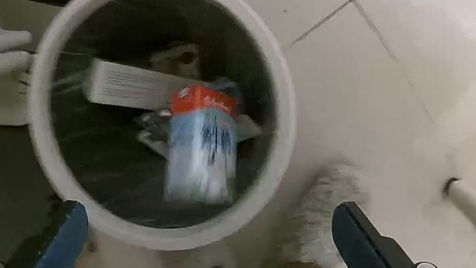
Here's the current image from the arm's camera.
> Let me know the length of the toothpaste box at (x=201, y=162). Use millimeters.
97 millimetres
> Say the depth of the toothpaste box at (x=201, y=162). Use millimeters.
252 millimetres
